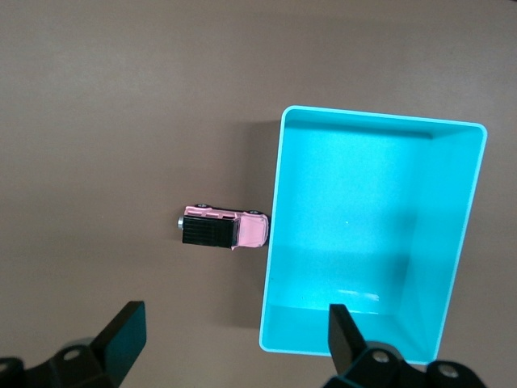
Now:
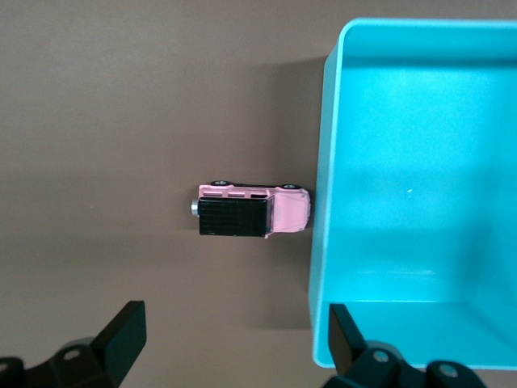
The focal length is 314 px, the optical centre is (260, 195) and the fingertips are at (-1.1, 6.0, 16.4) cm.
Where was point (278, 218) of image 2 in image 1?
[242, 235]
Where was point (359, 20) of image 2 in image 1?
[295, 106]
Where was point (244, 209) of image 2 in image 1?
[216, 226]
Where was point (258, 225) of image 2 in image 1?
[226, 239]
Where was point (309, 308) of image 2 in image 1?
[262, 310]
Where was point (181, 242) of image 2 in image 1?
[167, 248]
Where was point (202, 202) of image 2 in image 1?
[186, 219]
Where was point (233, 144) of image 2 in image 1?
[213, 177]
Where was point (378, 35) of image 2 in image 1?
[313, 114]
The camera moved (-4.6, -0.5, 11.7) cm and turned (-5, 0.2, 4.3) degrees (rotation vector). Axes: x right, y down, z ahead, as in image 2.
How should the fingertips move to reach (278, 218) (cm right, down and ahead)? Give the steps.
Same point in image 1: (242, 235)
Lens distortion: small
With the camera's turn undone = (242, 235) rotated by (5, -0.2, -4.3) degrees = (243, 209)
Shift in x = 243 - 278 = -35 px
Pixels from centre = 243 - 260 = -17 px
Depth = (focal length * move right - pixels from centre * move ahead) / shift = (314 * (-4.6) - (-17) * 11.7) / (-35) = (-1444.4 - (-198.9)) / (-35) = -1245.5 / (-35) = 35.6 cm
Right of the camera = (x - centre x) * depth / focal length = (278 - 260) * 35.6 / 314 = 2.0 cm
Down from the camera = (y - centre y) * depth / focal length = (218 - 195) * 35.6 / 314 = 2.6 cm
Offset = (right, down, depth) - fingertips = (2.0, 2.6, 35.6) - (-1.1, 6.0, 16.4) = (3.1, -3.4, 19.2) cm
Would closing now pinch that exact spot? no
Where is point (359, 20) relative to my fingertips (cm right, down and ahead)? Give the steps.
Same point in image 1: (295, 106)
Lens distortion: small
With the camera's turn undone = (295, 106) rotated by (5, -0.2, -4.3) degrees = (287, 73)
Shift in x = 287 - 359 = -72 px
Pixels from centre = 287 - 260 = 27 px
Depth = (focal length * move right - pixels from centre * move ahead) / shift = (314 * (-4.6) - 27 * 11.7) / (-72) = (-1444.4 - 315.9) / (-72) = -1760.3 / (-72) = 24.4 cm
Right of the camera ≈ 7.8 cm
Down from the camera ≈ -13.8 cm
Offset = (right, down, depth) - fingertips = (7.8, -13.8, 24.4) - (-1.1, 6.0, 16.4) = (8.9, -19.8, 8.0) cm
Would closing now pinch that exact spot? no
